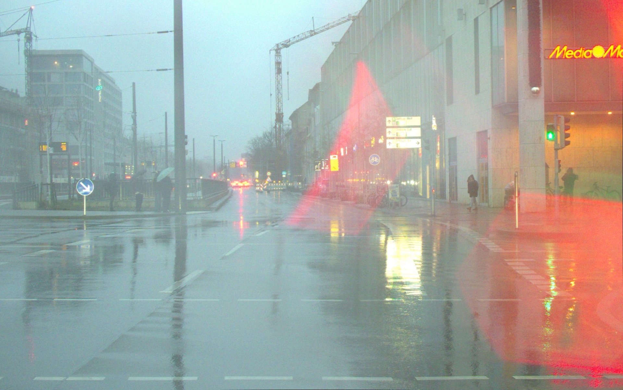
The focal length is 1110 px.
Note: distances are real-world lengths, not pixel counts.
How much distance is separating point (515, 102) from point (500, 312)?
962 centimetres

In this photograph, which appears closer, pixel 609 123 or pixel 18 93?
pixel 18 93

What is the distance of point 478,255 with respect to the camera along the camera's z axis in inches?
2219

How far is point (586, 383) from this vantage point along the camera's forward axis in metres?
8.21

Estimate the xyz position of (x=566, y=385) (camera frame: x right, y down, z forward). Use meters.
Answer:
(1.85, 1.39, 7.98)

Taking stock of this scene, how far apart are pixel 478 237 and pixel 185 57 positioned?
19017 mm

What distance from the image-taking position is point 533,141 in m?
45.1

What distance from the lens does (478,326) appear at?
55.8 metres

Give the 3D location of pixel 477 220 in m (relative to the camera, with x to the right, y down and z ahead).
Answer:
(8.57, 1.48, 56.64)

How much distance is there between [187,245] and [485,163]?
16.6 m

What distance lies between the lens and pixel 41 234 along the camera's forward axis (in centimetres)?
3901

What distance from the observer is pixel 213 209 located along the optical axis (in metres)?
49.9

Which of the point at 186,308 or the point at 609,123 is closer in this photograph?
the point at 186,308

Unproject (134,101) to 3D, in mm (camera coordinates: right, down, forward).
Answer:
(-6215, -3148, 39608)

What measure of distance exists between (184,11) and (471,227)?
64.4 ft

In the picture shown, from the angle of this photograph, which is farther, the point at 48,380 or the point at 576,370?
the point at 576,370

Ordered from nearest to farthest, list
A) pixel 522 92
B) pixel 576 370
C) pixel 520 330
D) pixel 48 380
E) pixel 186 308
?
pixel 48 380 → pixel 576 370 → pixel 186 308 → pixel 522 92 → pixel 520 330

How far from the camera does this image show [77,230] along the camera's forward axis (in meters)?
39.2

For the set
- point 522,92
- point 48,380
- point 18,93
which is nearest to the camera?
point 48,380

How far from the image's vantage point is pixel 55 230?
3909 cm

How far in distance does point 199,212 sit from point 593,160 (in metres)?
18.8

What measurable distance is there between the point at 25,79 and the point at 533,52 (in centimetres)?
2003

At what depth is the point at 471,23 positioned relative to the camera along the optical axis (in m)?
57.1
